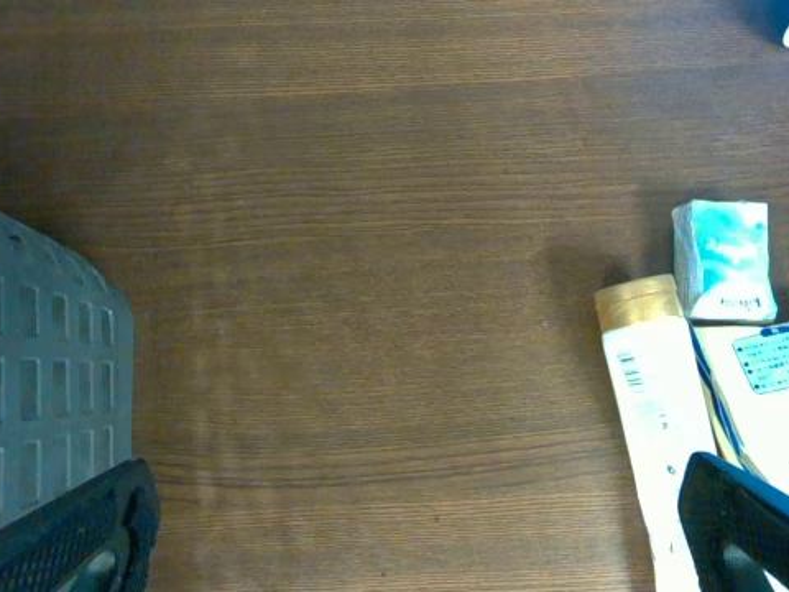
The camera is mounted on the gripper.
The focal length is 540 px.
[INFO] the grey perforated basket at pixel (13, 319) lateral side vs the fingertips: Left
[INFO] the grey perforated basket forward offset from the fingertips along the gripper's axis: 12 centimetres
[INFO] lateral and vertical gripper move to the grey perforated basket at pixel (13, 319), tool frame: 17 centimetres left, then 3 centimetres down
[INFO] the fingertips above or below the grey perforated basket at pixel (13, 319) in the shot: Below
